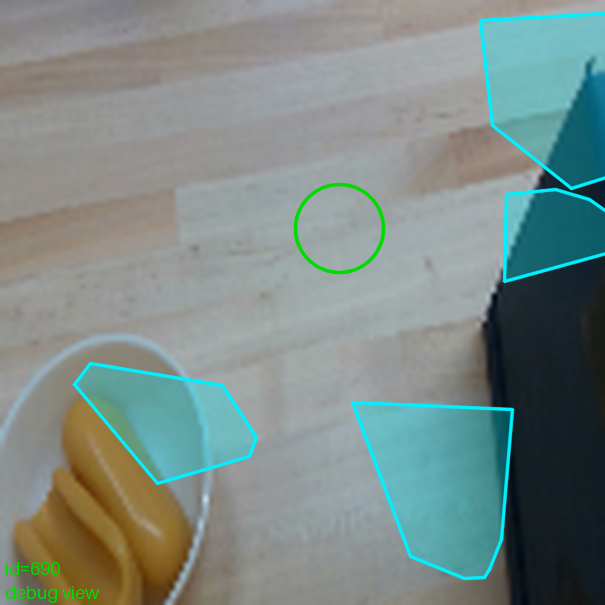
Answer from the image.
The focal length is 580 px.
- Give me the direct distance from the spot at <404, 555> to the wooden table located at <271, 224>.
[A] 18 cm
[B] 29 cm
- A
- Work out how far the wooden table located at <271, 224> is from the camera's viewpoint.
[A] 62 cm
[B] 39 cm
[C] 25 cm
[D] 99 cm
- B
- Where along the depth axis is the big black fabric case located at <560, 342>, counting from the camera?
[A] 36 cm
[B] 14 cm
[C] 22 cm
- C
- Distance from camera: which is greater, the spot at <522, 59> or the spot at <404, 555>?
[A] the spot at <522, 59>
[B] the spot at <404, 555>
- A
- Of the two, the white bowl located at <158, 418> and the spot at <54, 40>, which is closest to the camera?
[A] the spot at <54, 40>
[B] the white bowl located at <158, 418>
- B
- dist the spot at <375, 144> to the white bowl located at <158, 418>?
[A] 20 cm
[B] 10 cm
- A
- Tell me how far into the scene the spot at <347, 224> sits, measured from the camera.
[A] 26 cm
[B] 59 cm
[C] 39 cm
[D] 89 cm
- C
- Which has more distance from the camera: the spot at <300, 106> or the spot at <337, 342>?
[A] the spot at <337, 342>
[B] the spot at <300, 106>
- B
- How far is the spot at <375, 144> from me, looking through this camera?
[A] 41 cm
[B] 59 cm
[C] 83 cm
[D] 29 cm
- A
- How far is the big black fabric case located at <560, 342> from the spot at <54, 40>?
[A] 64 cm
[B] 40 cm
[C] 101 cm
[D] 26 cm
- B
